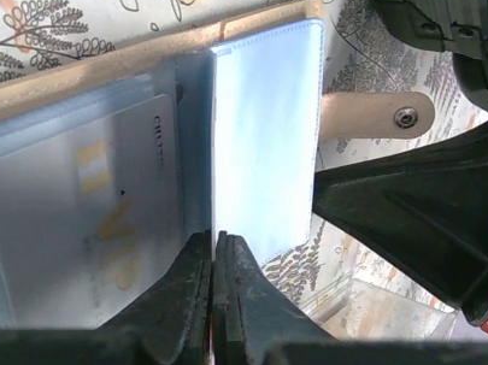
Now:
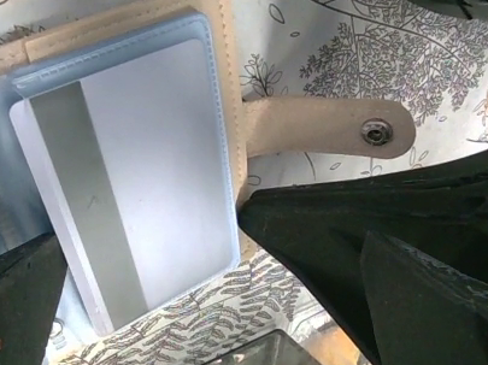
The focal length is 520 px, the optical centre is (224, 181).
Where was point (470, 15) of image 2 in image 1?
[445, 48]
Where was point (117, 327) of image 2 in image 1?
hidden
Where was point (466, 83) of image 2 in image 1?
hidden
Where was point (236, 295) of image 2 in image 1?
hidden
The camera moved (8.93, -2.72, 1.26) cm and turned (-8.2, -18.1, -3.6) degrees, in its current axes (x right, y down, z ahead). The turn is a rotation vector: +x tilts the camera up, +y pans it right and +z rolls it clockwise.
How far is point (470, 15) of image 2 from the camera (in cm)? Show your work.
In image 1: (445, 48)
Lens distortion: small
Corrected for the turn = (445, 48) rotated by (8.2, 18.1, 3.6) degrees = (713, -53)
Shift in x = 713 - 470 = 243 px
Pixels from centre = 713 - 224 = 489 px
Depth = (focal length * move right - pixels from centre * move ahead) / shift = (520 * 8.93 - 489 * 1.26) / 243 = (4643.6 - 616.14) / 243 = 4027.46 / 243 = 16.6 cm
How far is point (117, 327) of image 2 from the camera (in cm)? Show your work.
In image 1: hidden, so can't triangulate
Depth by eye: about 16.8 cm
